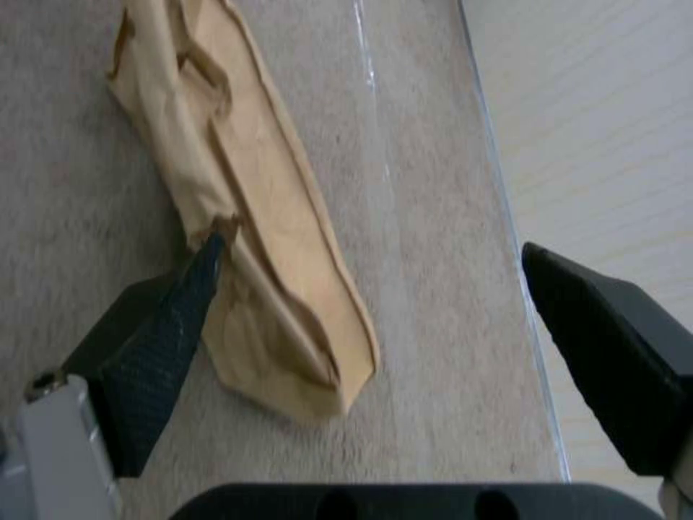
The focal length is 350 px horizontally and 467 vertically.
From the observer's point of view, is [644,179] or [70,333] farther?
[644,179]

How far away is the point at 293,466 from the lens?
20.7 cm

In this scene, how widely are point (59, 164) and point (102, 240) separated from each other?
0.096ft

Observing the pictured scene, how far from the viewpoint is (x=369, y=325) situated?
8.34 inches

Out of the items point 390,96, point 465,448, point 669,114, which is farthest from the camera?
point 669,114

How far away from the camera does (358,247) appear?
0.304m

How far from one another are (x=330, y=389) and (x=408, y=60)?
1.369 ft

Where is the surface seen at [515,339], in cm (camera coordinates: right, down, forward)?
(26.7, 9.3, 56.7)

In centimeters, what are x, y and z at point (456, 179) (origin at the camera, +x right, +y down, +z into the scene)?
(16.0, -9.1, 52.3)

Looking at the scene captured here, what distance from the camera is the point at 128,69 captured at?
0.536ft

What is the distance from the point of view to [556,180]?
0.606 meters

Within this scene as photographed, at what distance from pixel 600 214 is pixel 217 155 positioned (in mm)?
608

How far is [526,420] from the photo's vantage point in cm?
52.3

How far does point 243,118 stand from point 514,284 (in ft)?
1.877

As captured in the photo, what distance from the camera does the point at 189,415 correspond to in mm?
170

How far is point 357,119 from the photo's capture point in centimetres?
35.0

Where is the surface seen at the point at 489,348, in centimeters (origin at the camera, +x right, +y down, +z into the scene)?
(19.2, 8.7, 47.9)

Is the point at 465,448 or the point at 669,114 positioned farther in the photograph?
the point at 669,114

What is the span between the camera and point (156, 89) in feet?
0.483

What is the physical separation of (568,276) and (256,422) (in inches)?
6.34

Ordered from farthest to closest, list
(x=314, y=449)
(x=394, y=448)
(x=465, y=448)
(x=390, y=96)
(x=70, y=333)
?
1. (x=390, y=96)
2. (x=465, y=448)
3. (x=394, y=448)
4. (x=314, y=449)
5. (x=70, y=333)

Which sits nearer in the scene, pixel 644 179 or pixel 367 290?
pixel 367 290

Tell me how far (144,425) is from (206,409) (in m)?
0.106
